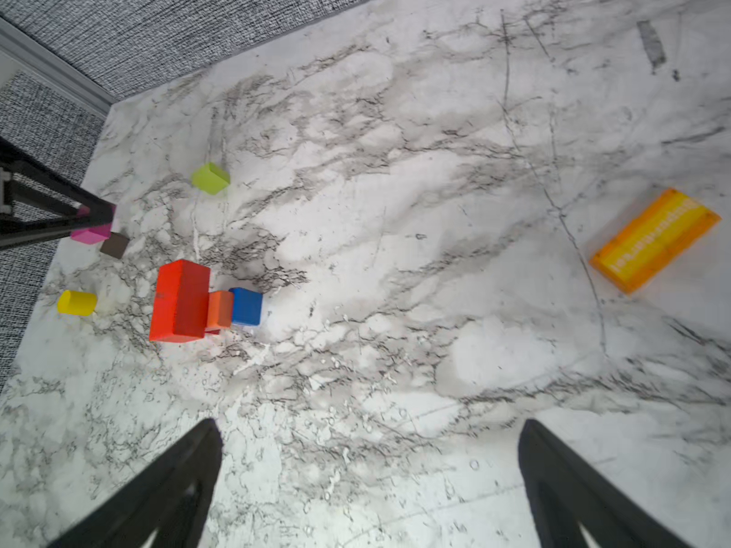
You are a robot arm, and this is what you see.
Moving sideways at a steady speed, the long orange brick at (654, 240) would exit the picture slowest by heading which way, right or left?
left
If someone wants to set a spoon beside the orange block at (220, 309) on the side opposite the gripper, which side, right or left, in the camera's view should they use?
left
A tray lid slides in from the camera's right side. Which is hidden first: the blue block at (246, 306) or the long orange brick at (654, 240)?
the long orange brick
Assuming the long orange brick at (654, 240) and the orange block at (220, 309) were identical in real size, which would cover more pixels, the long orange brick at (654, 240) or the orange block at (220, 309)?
the long orange brick
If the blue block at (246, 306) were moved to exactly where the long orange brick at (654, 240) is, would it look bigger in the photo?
yes
